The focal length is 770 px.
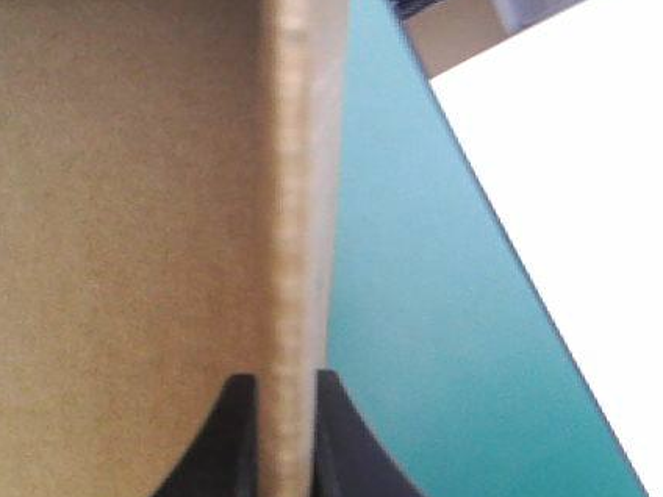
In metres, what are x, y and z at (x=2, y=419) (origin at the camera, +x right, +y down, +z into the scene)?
(-0.080, 0.042, 0.185)

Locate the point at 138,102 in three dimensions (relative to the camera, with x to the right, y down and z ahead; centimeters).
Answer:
(-4.2, -3.2, 16.4)

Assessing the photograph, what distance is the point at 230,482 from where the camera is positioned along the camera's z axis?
0.09m

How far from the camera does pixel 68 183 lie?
16.9 centimetres

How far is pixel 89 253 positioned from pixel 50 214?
1.2cm

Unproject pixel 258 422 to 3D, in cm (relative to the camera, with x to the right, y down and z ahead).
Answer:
(-0.9, 2.3, 10.1)

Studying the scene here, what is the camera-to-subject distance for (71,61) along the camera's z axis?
163 millimetres

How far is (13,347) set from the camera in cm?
18.0

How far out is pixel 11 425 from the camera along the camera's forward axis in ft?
0.61

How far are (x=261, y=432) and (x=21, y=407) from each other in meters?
0.11

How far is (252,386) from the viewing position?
112 millimetres

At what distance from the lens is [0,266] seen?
0.17 meters

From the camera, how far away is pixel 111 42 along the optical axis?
0.530ft

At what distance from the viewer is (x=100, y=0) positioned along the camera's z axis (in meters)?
0.16
